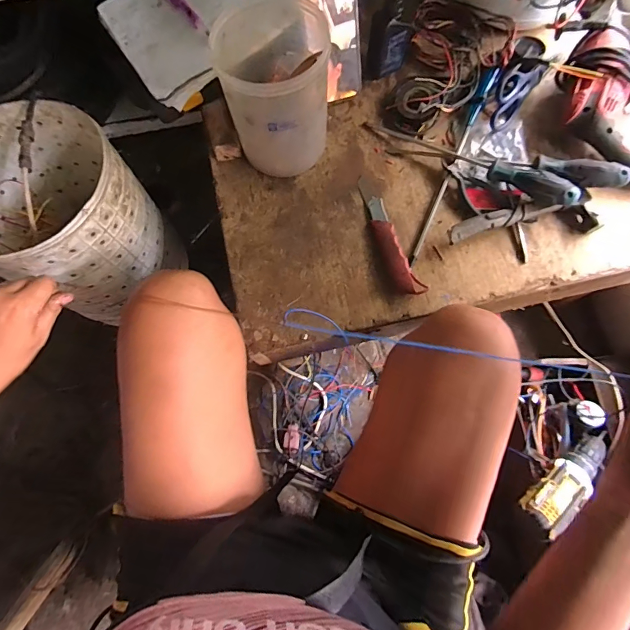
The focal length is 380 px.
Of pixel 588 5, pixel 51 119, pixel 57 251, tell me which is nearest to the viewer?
pixel 57 251

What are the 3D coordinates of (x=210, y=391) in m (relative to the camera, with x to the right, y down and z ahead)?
(-0.121, 0.087, 0.446)

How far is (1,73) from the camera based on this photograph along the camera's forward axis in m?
0.731

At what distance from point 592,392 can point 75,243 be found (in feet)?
2.737

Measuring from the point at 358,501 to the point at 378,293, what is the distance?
9.96 inches

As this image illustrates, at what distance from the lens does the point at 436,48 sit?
0.595m

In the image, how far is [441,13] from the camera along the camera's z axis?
61.7 centimetres

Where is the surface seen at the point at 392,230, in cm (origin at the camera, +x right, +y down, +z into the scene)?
(10.5, -11.7, 52.3)

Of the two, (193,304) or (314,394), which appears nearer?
(193,304)

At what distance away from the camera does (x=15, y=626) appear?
65.5 cm

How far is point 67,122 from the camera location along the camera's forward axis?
1.866 ft

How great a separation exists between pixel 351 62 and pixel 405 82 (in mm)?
95

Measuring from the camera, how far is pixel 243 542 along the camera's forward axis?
0.409 metres

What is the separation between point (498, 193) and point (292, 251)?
12.05 inches

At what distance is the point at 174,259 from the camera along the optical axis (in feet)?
2.430

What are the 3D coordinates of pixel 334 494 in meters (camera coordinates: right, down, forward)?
(0.023, 0.219, 0.491)

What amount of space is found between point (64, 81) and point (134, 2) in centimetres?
36.9

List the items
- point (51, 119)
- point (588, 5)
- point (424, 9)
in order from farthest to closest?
1. point (588, 5)
2. point (424, 9)
3. point (51, 119)

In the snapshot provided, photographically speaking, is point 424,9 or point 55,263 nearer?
point 55,263

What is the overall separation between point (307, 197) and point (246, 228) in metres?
0.101

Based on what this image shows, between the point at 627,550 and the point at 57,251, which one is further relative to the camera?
the point at 57,251

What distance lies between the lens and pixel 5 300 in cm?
36.4

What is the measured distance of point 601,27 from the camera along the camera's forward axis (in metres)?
0.529
